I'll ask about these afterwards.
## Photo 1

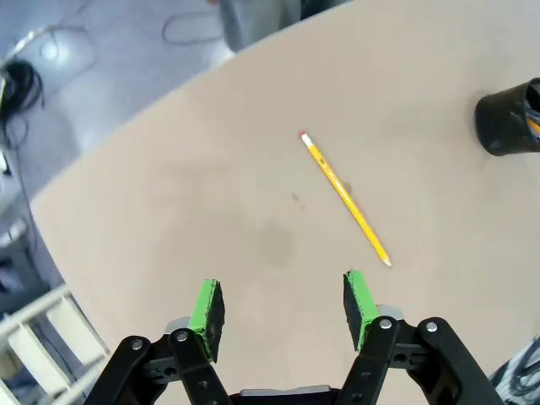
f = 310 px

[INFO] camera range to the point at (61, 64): 118.2 cm
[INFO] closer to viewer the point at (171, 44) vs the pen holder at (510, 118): the pen holder at (510, 118)
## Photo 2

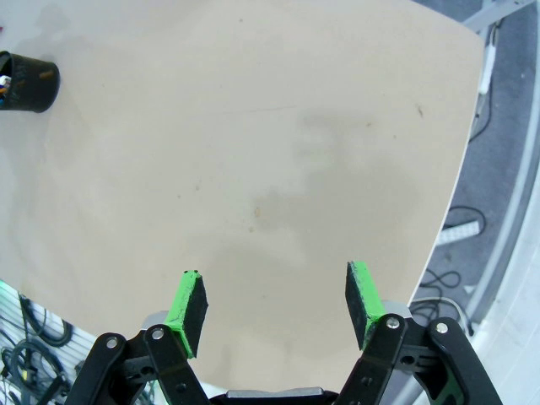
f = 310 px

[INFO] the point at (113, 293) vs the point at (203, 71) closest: the point at (203, 71)
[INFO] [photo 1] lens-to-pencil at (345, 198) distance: 31.9 cm
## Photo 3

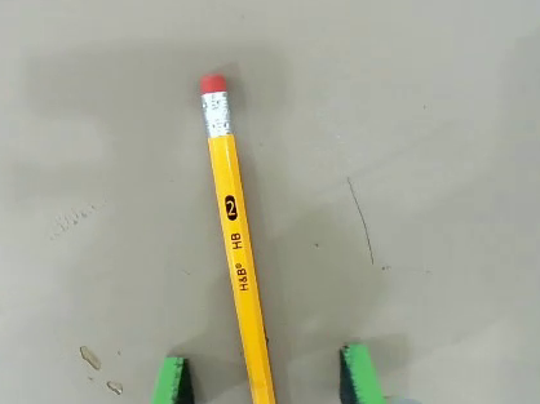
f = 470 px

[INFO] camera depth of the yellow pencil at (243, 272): 14.0 cm
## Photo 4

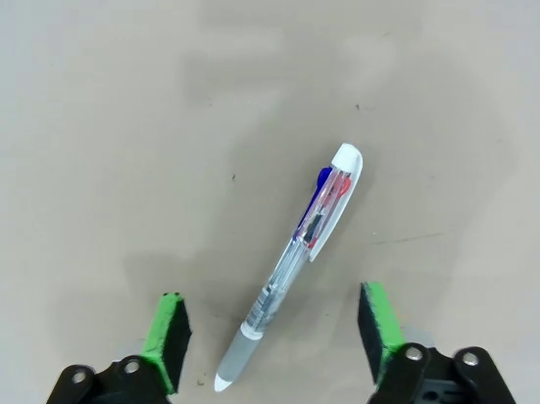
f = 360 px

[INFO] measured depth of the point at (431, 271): 14.5 cm
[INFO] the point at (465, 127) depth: 12.0 cm
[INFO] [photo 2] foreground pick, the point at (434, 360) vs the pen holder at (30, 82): the point at (434, 360)
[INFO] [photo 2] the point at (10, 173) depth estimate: 37.5 cm
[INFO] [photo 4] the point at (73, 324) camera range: 16.3 cm
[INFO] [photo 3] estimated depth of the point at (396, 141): 13.9 cm
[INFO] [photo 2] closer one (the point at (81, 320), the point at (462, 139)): the point at (462, 139)
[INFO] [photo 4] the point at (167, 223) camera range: 13.8 cm
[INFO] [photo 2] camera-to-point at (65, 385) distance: 58.2 cm
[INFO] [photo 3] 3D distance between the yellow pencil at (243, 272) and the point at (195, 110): 5.0 cm
